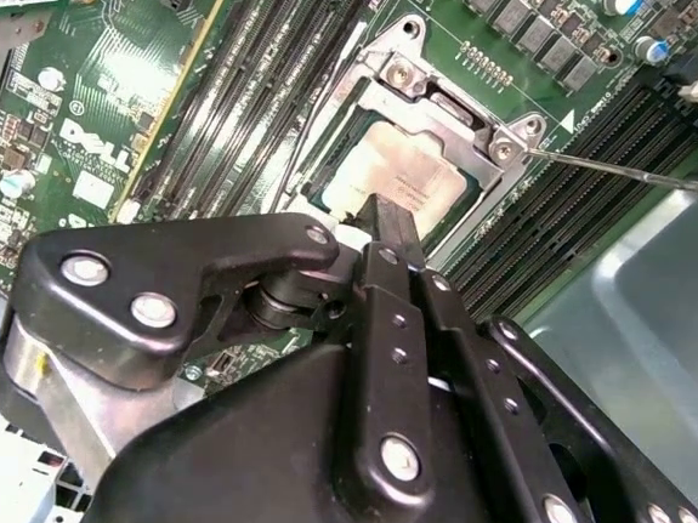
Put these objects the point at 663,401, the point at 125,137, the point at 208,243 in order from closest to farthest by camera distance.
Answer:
1. the point at 208,243
2. the point at 663,401
3. the point at 125,137

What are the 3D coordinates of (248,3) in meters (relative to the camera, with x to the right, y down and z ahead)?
(-0.032, -0.082, 0.150)

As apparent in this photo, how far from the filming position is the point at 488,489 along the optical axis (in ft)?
0.24

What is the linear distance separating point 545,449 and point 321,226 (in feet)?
0.23

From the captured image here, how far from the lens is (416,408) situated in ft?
0.24

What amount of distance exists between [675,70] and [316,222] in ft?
0.40

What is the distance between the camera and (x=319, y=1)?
0.495ft

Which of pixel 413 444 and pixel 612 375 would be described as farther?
pixel 612 375

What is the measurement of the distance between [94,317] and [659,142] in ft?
0.62

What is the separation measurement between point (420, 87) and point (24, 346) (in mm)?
139

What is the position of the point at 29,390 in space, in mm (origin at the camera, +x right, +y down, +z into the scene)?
(-49, 20, 74)

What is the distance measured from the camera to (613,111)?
16.5 centimetres

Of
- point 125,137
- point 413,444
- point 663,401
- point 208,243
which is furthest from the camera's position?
point 125,137

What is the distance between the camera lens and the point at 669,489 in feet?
0.30

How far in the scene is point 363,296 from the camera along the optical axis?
0.10 metres

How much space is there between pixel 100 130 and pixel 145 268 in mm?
125

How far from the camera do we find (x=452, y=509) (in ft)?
0.22

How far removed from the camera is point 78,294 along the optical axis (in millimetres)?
64

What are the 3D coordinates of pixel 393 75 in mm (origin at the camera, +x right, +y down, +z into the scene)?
(15, -61, 159)

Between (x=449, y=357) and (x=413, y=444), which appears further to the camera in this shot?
(x=449, y=357)

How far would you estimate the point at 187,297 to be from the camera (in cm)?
7.5

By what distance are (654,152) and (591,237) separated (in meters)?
0.04
